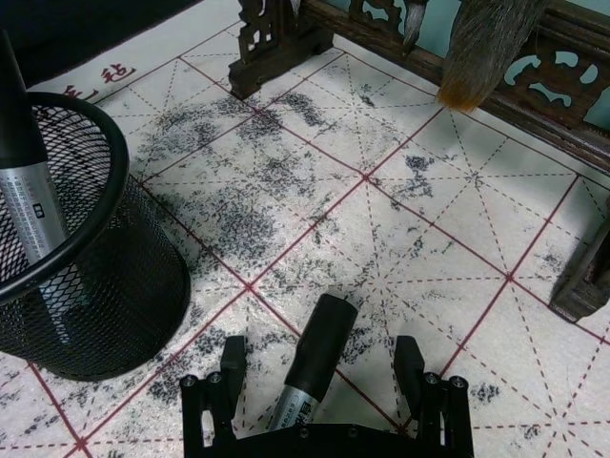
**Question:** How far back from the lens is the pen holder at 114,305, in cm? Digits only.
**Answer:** 13.8

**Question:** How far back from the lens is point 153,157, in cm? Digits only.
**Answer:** 24.8

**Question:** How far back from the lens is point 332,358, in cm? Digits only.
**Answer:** 16.6

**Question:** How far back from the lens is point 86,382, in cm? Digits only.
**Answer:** 17.2

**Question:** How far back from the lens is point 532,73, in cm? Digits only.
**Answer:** 17.6

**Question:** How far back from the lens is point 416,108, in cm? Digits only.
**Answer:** 27.3

